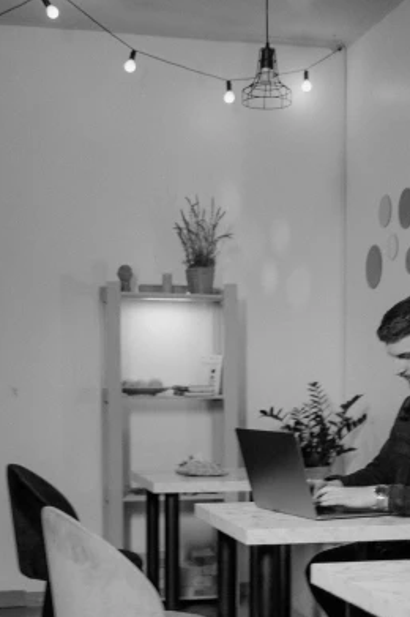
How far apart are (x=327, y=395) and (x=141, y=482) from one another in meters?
1.79

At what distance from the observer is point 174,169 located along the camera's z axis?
6.12 m

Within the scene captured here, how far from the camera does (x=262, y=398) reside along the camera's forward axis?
6.19m

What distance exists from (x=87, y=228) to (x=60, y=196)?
222 millimetres

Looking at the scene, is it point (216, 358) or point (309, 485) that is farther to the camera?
point (216, 358)

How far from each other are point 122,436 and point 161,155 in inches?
62.4

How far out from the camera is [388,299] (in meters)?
5.65

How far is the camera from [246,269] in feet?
20.3

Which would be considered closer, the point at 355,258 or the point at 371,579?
the point at 371,579

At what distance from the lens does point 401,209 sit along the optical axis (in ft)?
18.0

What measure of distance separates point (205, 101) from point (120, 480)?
218 centimetres

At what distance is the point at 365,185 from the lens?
19.7 ft

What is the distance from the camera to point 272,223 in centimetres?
624

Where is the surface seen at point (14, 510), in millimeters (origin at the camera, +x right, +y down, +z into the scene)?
(-738, 783, 4154)

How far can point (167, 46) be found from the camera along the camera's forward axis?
6171 mm

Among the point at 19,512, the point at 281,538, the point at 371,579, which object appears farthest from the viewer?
the point at 19,512

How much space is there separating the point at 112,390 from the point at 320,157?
6.07 ft

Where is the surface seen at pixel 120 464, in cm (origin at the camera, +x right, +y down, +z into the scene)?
(-44, 82, 562)

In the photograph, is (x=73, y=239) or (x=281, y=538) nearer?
(x=281, y=538)

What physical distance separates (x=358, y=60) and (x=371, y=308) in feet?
4.57

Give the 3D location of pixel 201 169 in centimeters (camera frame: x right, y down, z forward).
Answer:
(-2, -77, 615)

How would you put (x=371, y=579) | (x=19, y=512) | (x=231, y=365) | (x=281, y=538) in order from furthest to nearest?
1. (x=231, y=365)
2. (x=19, y=512)
3. (x=281, y=538)
4. (x=371, y=579)

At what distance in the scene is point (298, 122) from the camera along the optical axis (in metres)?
6.29
